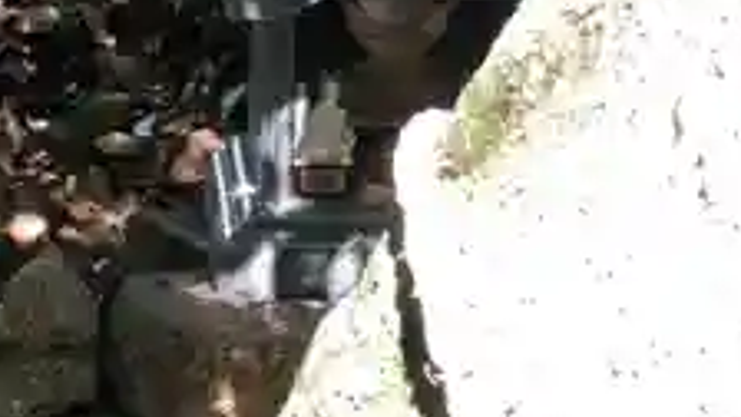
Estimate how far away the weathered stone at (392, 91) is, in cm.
275.6
